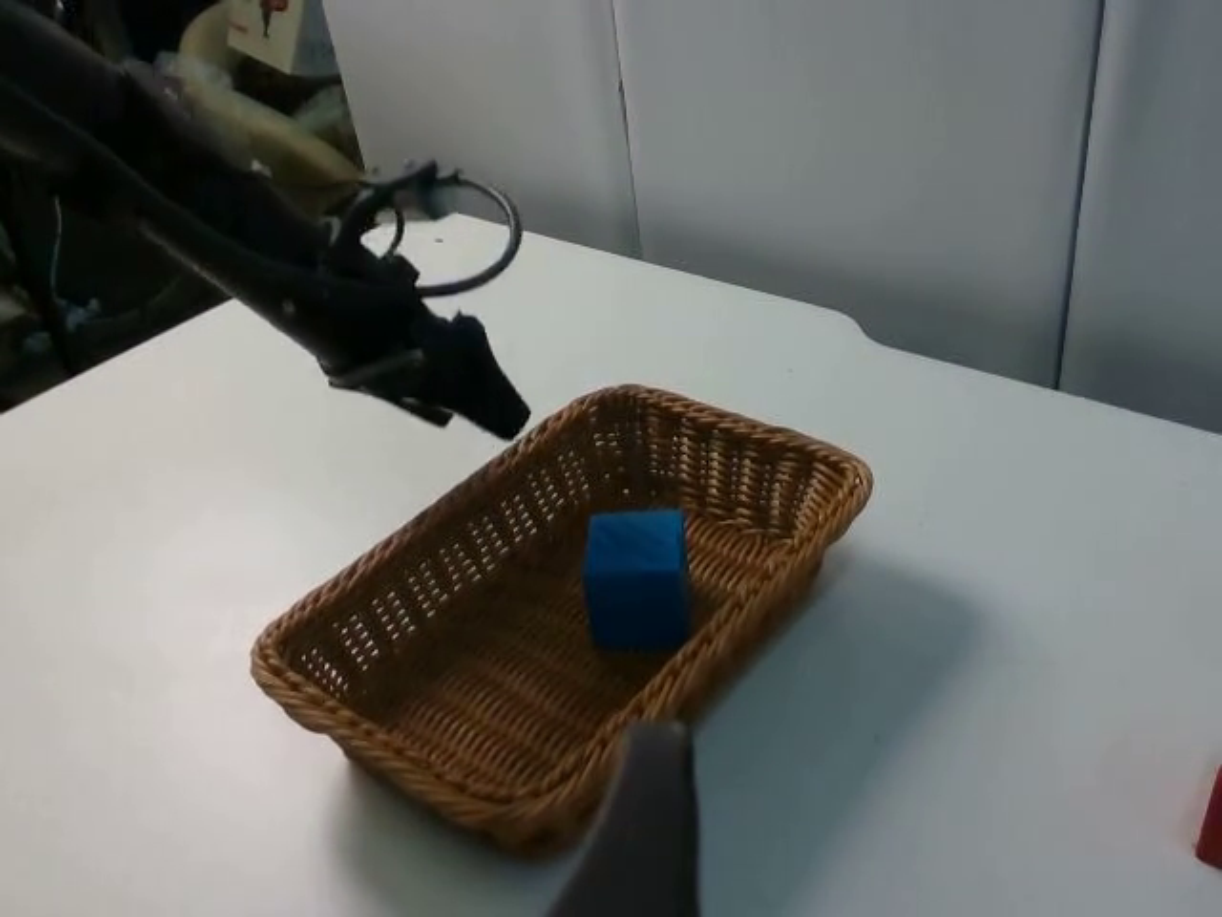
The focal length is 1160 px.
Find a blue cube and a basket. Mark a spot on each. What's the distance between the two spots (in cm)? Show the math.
Blue cube: pixel (634, 572), depth ~ 57.9 cm
Basket: pixel (443, 658), depth ~ 62.2 cm
Gap across the image ~ 11.2 cm
Depth gap = 62.2 - 57.9 = 4.3 cm
Distance = sqrt(gap across the image**2 + depth gap**2) = sqrt(11.2**2 + 4.3**2) = 12.0 cm
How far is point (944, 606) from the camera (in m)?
0.627
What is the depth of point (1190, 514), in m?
0.669
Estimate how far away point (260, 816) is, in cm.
55.6
